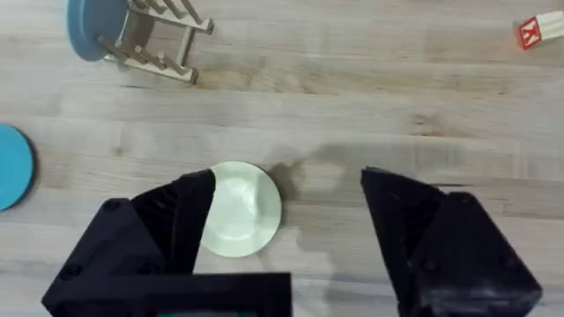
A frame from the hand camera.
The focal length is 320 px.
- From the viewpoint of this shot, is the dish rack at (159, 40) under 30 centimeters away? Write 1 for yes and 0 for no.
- 0
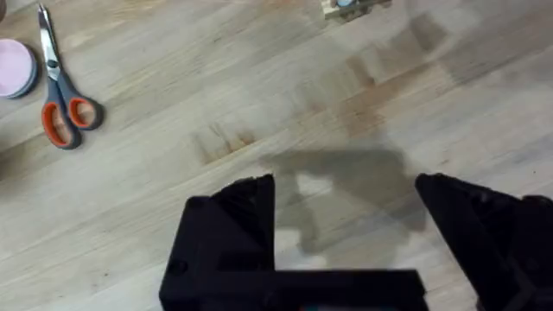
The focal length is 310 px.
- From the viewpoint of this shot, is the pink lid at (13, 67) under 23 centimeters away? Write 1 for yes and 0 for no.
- 0
